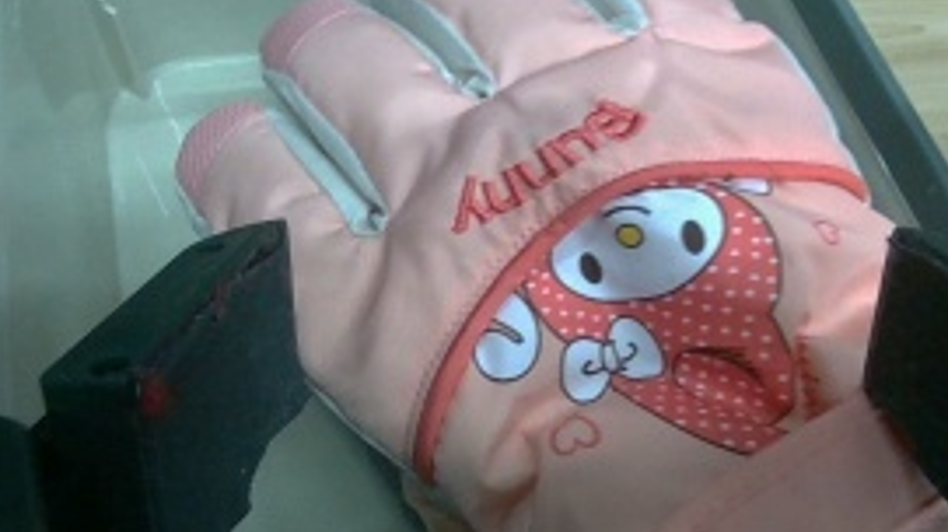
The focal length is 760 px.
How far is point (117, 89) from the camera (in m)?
0.220
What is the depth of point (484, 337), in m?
0.108
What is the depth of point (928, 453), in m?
0.081
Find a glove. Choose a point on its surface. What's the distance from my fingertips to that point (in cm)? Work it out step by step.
Where the fingertips would meet: pixel (583, 289), depth ≈ 11.2 cm
Glove: pixel (536, 148), depth ≈ 11.6 cm
Forward = object depth − fingertip depth = 11.6 − 11.2 = 0.4 cm
Right of the fingertips ≈ -0.7 cm
Down from the fingertips ≈ -2.1 cm
Total distance = √(forward² + right² + down²) = √(0.4² + (-0.7)² + (-2.1)²) = 2.2 cm
